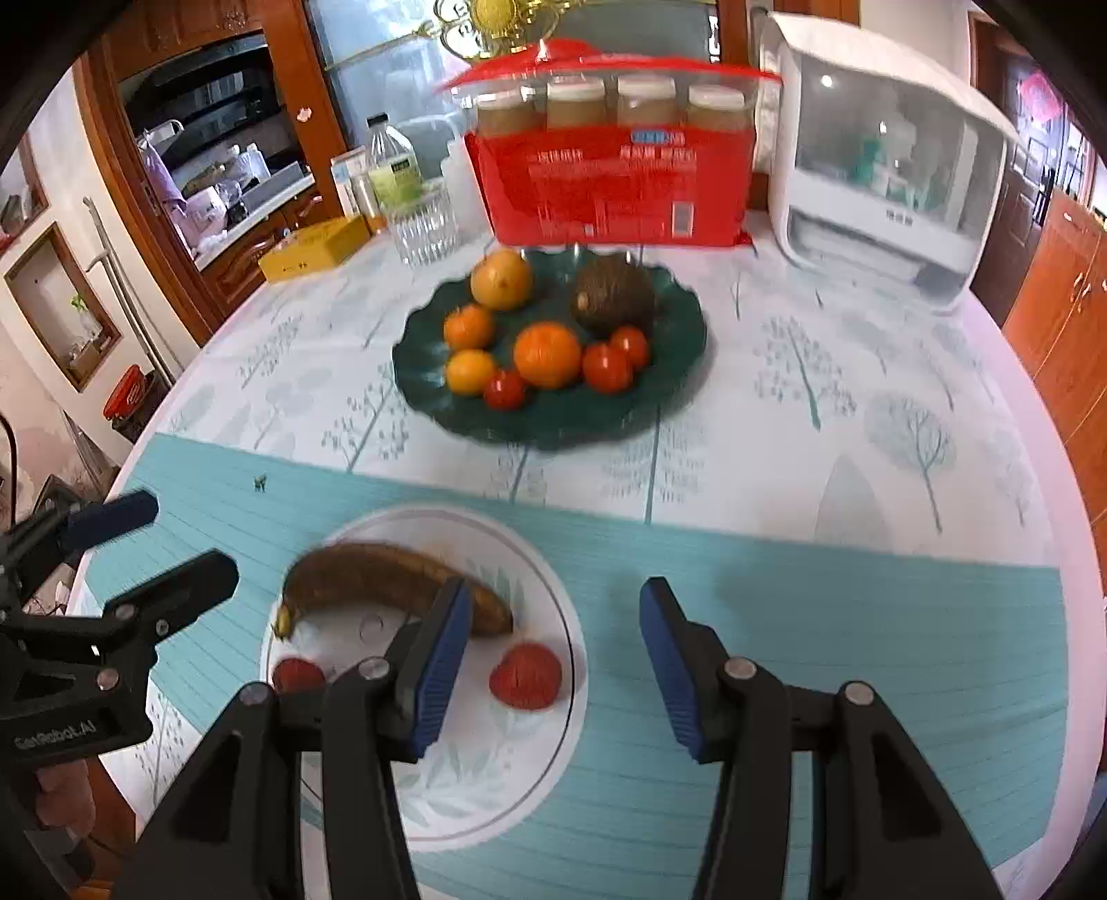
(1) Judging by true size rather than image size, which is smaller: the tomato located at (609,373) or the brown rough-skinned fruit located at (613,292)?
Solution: the tomato
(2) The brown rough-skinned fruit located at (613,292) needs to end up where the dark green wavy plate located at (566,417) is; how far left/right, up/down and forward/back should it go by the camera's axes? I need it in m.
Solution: left by 0.032 m, down by 0.087 m, forward by 0.002 m
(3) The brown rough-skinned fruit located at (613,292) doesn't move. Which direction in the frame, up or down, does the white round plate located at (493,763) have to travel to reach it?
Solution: up
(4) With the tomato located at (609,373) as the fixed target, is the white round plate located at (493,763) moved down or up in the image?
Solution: up
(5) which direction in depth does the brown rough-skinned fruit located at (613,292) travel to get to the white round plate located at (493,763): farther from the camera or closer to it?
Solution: closer
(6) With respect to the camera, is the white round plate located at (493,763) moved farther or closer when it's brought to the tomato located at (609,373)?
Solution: farther
